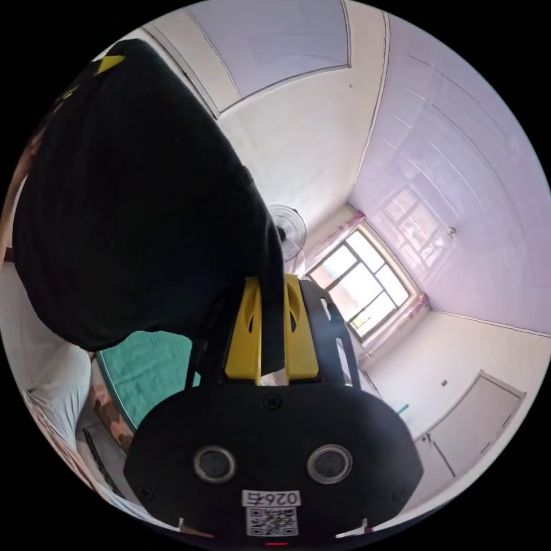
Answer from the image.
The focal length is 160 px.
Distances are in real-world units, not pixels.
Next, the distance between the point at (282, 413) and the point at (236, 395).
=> 1.7 centimetres
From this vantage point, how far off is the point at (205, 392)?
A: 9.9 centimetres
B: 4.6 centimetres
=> B: 4.6 centimetres
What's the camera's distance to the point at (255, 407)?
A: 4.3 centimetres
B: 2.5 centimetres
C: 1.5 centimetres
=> A: 4.3 centimetres
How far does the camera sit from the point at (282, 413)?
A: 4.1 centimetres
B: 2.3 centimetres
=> A: 4.1 centimetres
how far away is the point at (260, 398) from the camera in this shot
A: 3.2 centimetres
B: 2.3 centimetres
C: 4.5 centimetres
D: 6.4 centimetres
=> C: 4.5 centimetres
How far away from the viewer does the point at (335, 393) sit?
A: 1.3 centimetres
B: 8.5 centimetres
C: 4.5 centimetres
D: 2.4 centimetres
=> C: 4.5 centimetres
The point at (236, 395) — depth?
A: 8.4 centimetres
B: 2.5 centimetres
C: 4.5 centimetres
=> C: 4.5 centimetres
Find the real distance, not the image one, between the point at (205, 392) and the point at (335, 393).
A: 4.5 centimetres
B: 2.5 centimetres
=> A: 4.5 centimetres
